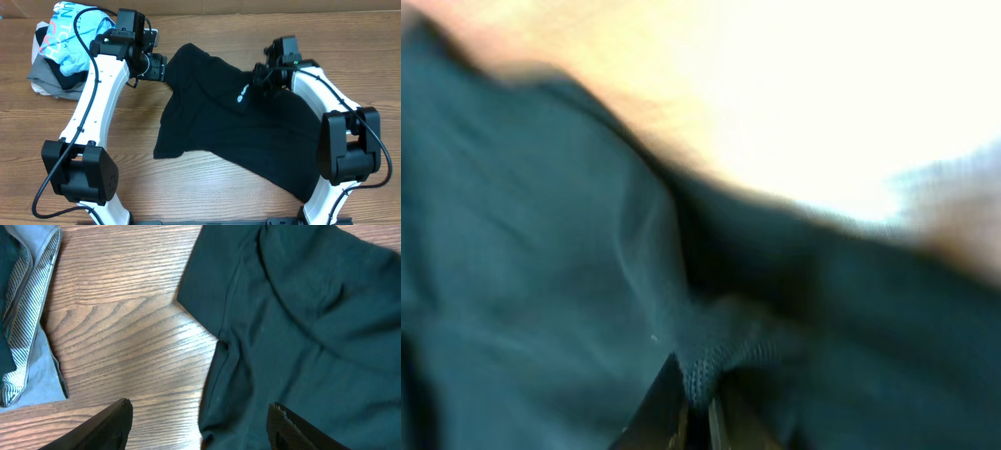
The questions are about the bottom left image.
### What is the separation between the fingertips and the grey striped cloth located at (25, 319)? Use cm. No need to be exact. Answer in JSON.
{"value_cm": 21}

